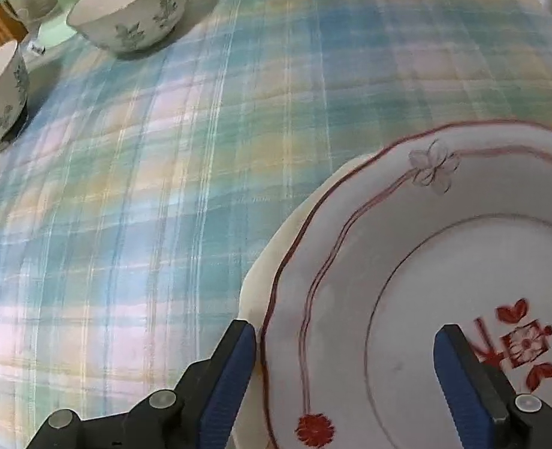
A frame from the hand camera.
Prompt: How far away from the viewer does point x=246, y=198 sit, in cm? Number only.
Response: 20.5

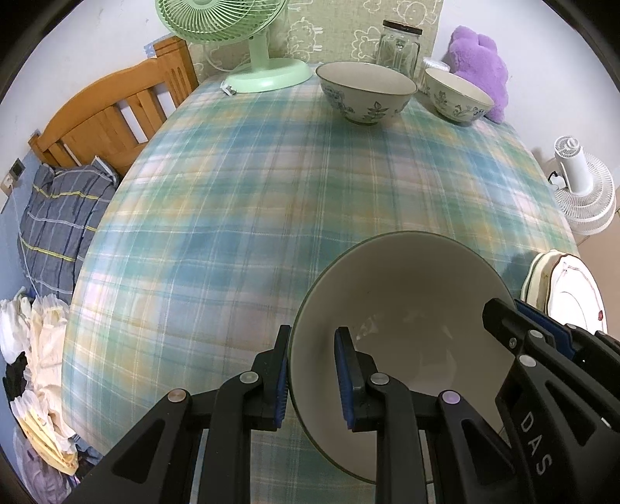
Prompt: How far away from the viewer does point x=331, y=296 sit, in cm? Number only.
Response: 11.1

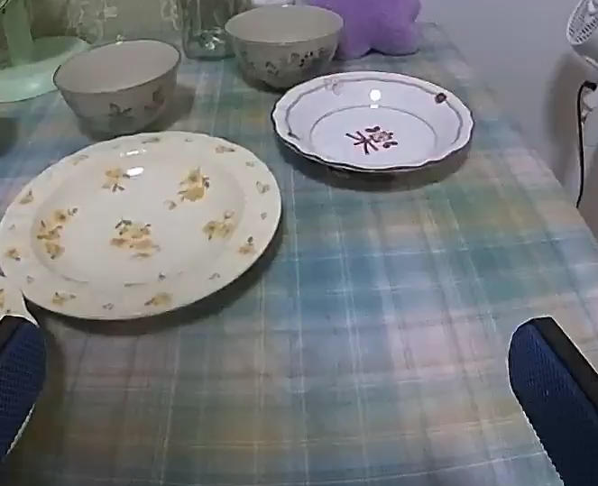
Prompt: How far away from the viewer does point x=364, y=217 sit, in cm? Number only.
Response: 41.3

